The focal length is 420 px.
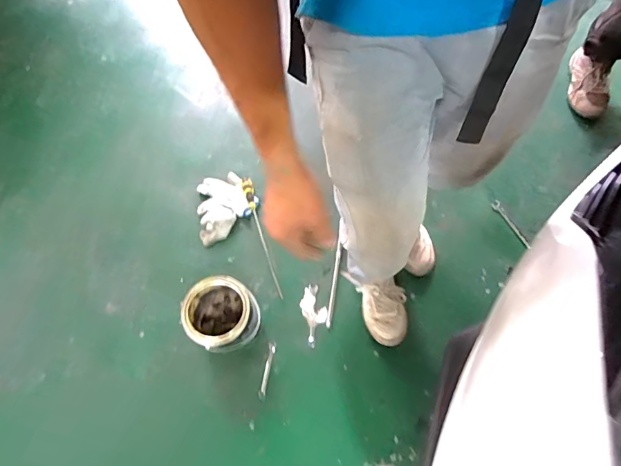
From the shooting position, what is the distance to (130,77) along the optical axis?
4.869ft

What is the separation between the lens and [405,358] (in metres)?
1.06

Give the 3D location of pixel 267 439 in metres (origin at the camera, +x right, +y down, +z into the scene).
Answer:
(-0.100, 0.495, 0.989)

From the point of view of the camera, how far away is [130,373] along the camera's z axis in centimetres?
109.2

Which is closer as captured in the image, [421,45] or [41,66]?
[421,45]

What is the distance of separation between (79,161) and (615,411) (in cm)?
147.4

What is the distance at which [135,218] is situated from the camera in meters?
1.28

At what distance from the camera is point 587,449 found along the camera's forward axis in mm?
365

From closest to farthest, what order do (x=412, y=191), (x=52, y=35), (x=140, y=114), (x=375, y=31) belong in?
(x=375, y=31)
(x=412, y=191)
(x=140, y=114)
(x=52, y=35)

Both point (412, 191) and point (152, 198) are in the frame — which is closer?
point (412, 191)

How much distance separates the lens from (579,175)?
3.833 ft

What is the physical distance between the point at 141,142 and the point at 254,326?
723mm

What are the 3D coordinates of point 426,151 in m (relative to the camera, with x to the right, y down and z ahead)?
(0.158, -0.110, 0.566)

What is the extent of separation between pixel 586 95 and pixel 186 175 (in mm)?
1227

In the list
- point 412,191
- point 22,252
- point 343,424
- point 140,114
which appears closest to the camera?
point 412,191

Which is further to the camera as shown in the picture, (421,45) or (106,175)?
(106,175)

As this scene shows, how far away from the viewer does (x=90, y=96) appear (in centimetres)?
147.7

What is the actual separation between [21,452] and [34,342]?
273 millimetres

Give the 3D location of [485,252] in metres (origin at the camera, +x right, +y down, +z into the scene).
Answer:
(0.489, 0.056, 1.141)

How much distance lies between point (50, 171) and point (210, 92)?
0.55m

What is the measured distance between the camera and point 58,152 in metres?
1.40

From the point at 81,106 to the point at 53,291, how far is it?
24.11 inches

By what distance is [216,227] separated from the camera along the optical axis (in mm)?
1222
